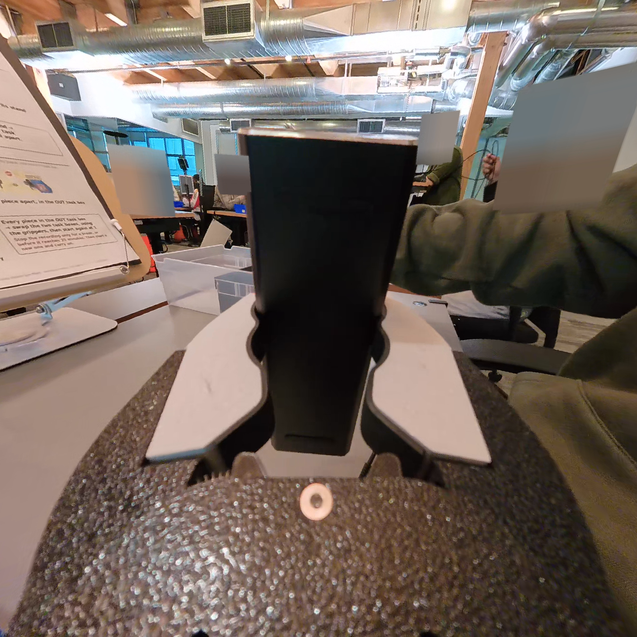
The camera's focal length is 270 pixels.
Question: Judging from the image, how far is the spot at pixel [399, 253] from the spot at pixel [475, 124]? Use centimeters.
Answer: About 403.3 cm apart.

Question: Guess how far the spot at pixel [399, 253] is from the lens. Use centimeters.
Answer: Close to 41.5 cm.

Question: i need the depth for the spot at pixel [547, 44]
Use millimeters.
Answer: 2556 mm.

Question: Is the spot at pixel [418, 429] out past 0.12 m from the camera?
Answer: No.

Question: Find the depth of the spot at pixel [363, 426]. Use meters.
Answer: Roughly 0.078 m from the viewpoint.

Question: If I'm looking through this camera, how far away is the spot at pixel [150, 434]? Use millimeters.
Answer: Roughly 64 mm.

